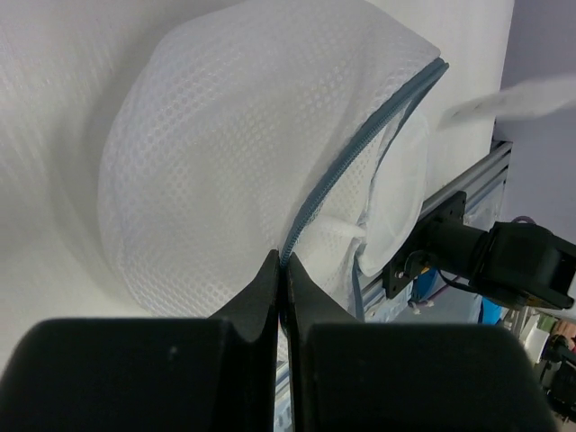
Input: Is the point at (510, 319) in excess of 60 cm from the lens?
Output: Yes.
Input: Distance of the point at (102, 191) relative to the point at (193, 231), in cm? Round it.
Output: 5 cm.
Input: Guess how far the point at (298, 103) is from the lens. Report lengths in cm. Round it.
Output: 16 cm.
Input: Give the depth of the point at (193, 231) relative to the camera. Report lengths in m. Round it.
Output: 0.18 m.
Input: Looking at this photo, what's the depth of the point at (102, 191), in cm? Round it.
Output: 16 cm.
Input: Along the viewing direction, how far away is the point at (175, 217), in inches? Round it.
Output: 7 in.
